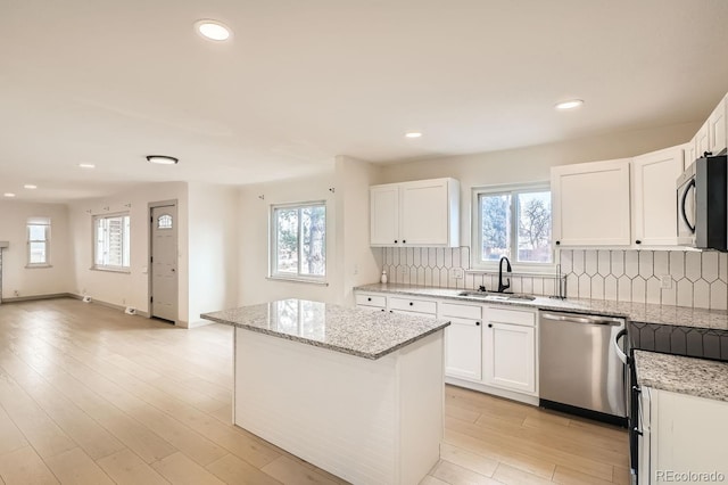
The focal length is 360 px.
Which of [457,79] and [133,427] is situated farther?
[133,427]

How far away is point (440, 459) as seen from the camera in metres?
2.40

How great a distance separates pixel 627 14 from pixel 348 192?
9.64 ft

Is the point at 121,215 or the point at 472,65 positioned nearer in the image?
the point at 472,65

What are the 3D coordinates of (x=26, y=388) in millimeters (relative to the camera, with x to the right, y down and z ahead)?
(-3267, 1416, 3498)

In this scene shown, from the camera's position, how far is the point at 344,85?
7.54 feet

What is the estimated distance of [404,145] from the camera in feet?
12.1

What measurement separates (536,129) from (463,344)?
208cm

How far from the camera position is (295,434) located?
2.45 metres

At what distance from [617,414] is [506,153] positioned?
8.40 ft

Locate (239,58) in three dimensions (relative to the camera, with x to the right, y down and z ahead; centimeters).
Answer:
(-67, -99, 195)

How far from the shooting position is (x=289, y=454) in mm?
2459

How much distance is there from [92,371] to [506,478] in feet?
13.9

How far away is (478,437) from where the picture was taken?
267 centimetres

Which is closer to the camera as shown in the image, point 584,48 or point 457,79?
point 584,48

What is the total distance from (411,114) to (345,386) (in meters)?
2.03

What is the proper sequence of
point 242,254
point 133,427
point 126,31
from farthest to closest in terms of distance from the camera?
point 242,254
point 133,427
point 126,31

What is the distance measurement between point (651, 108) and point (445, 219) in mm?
1912

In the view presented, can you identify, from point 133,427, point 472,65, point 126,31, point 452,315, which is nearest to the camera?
point 126,31

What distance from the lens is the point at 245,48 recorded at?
184cm

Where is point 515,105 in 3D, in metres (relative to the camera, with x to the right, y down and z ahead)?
(1.10, -0.99, 2.61)

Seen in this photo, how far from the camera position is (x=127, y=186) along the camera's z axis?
6512 millimetres

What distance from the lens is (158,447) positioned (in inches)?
99.2
